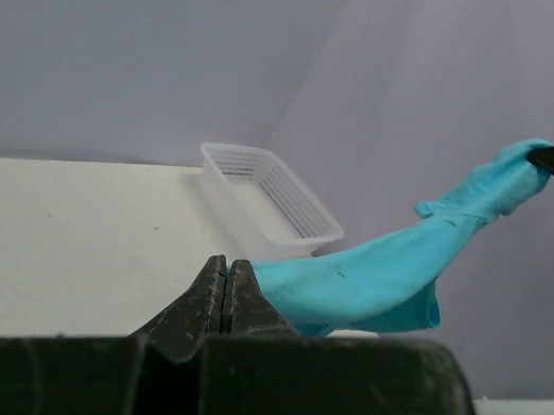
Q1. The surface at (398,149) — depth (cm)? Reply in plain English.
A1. The camera sees the surface at (398,149) at a depth of 96.2cm.

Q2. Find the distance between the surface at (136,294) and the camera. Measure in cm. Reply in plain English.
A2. Relative to the camera, the surface at (136,294) sits at a depth of 69.9cm.

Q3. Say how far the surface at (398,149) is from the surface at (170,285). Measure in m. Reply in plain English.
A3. The real-world distance between the surface at (398,149) and the surface at (170,285) is approximately 0.580m.

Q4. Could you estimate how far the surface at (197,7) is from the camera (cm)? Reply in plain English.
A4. From the viewpoint of this photo, the surface at (197,7) is 81.7cm away.

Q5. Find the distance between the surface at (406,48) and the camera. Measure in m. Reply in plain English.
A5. The surface at (406,48) appears at a camera distance of 0.945m.

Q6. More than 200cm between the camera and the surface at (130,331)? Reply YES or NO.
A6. NO

